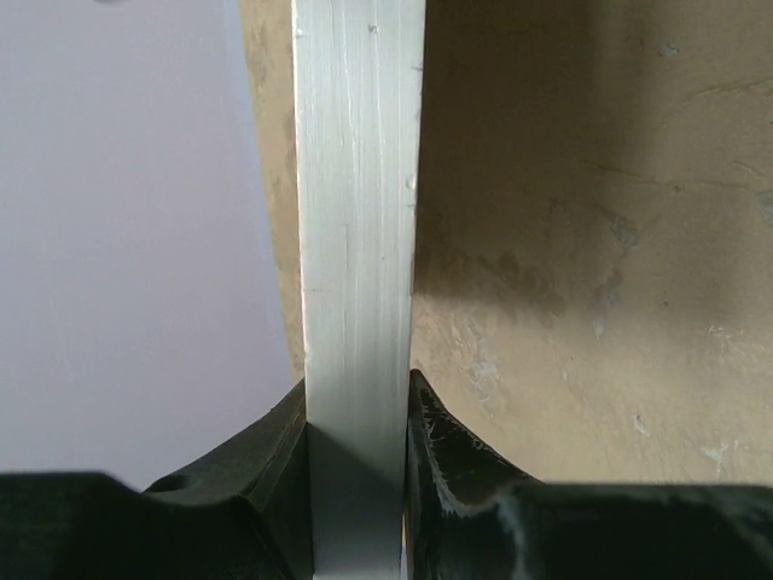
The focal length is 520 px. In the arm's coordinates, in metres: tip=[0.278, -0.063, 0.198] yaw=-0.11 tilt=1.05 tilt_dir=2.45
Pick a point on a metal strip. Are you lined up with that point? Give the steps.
Metal strip: at (355, 35)
Going straight down, the gripper lands at: (690, 278)
Error right in the picture ~ 0.035 m (as if seen from straight overhead; perspective puts the point's pixel left of the landing spot)
Error up in the picture ~ 0.083 m
Picture right, in the arm's axes = (cos(yaw), sin(yaw)) = (cos(-0.11), sin(-0.11)) = (0.994, -0.110)
Picture up, in the arm's axes = (-sin(yaw), cos(yaw)) = (0.110, 0.994)
Move = error right * picture right + error up * picture up = 0.035 * (0.994, -0.110) + 0.083 * (0.110, 0.994) = (0.044, 0.079) m
New position = tip + move = (0.278, -0.063) + (0.044, 0.079) = (0.322, 0.016) m
Distance to move = sqrt(0.044**2 + 0.079**2) = 0.090 m
Lined up (within 0.02 m)? 0.090 >= 0.02, so no
